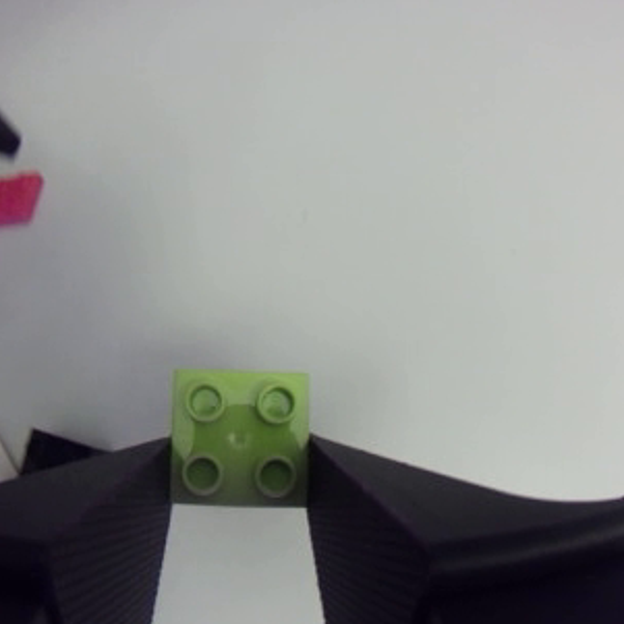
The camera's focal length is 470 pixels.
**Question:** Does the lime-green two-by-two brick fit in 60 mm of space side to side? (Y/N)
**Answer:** Y

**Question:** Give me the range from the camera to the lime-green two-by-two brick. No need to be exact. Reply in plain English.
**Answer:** The estimated depth of the lime-green two-by-two brick from the camera is 108 mm.

